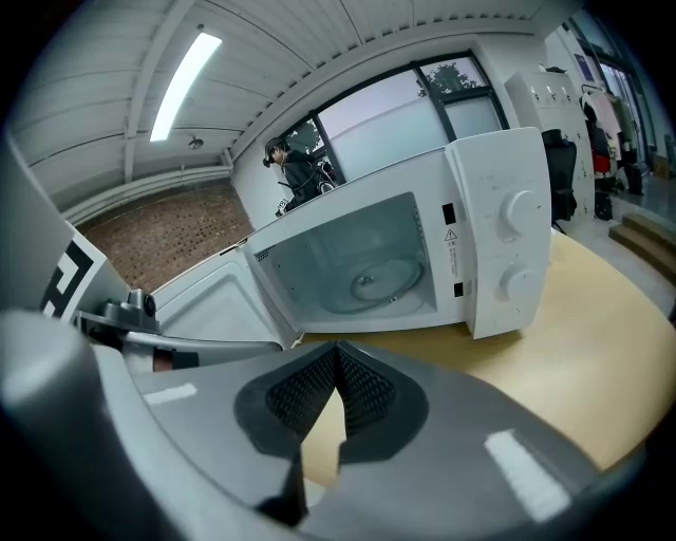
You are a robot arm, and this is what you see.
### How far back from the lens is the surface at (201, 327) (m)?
0.186 m

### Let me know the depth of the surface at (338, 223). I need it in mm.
454 mm

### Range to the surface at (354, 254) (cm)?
48.6 cm

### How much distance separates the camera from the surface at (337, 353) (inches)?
3.8 in

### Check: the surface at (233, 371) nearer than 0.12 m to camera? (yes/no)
yes

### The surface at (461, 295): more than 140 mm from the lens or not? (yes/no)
yes

